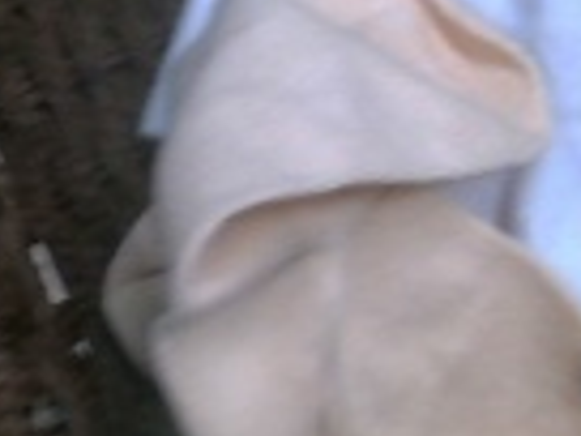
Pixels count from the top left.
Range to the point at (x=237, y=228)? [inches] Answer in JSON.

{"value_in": 7.2}

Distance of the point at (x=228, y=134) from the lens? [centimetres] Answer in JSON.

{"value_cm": 18.6}

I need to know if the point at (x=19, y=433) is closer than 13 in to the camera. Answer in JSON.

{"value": true}

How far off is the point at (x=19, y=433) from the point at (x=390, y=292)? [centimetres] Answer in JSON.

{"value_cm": 7.7}

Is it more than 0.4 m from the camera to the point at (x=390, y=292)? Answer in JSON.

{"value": false}

